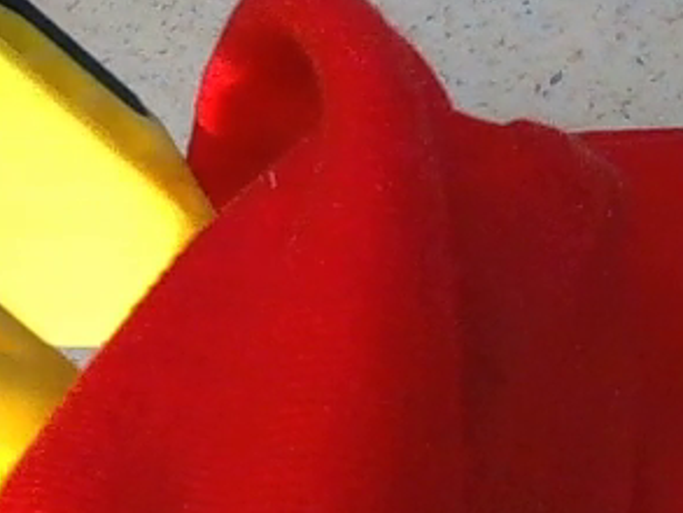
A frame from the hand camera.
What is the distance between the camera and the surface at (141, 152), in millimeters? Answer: About 130 mm.
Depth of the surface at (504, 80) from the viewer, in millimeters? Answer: Approximately 342 mm.
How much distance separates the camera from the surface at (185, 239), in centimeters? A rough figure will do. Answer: Approximately 13 cm.
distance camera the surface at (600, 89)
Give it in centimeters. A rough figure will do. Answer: It's about 32 cm away.
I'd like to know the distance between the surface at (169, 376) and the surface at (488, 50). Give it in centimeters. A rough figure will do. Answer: About 30 cm, straight-line.
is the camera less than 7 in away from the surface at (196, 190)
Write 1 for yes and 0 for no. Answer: 1
